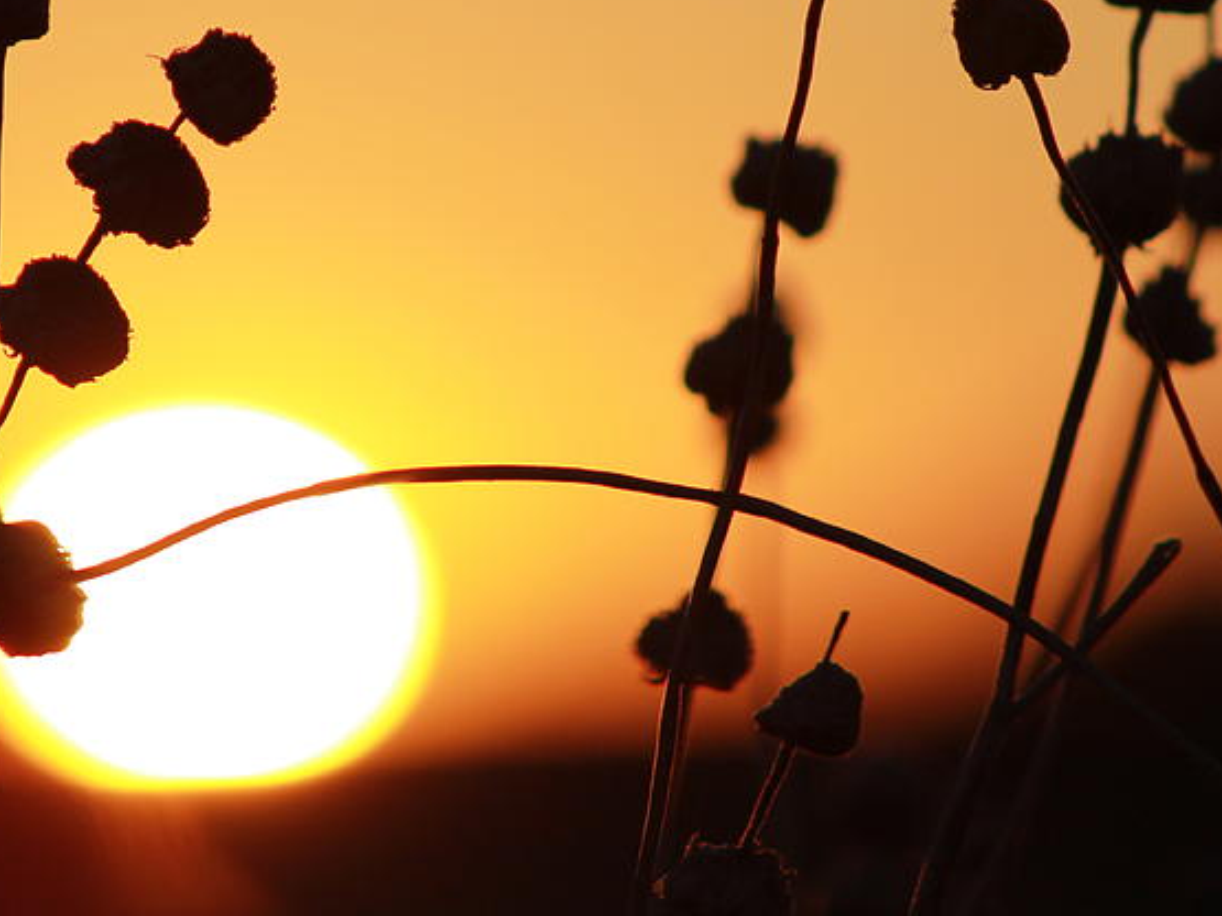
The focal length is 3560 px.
From where this photo was taken, how far away is the fuzzy seed pod at (144, 183)? I'd say 312 mm.
How broad is the fuzzy seed pod at (144, 183)? It's about 13 mm across.
